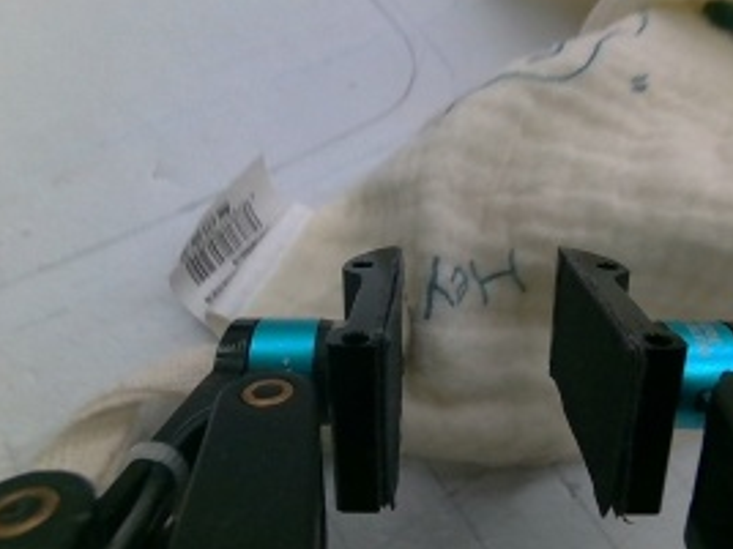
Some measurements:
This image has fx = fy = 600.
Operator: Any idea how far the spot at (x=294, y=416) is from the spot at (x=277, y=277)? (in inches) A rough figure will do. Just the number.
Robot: 2
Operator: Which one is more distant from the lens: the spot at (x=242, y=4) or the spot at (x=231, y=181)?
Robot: spot at (x=242, y=4)
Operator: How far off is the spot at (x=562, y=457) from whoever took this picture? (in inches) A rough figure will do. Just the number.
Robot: 4
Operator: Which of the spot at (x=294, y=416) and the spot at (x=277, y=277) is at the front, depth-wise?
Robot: spot at (x=294, y=416)
